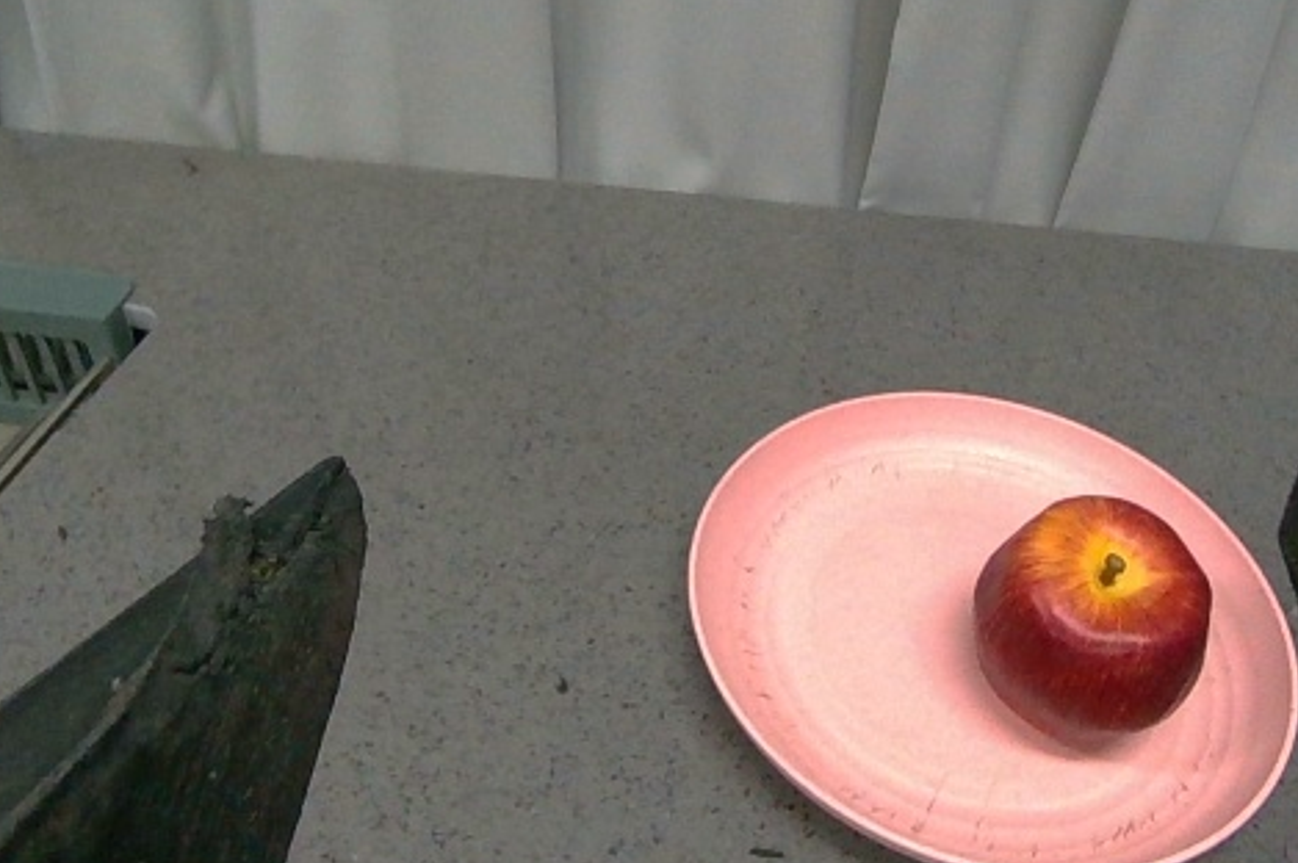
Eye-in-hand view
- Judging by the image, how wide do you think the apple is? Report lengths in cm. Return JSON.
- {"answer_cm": 8.3}
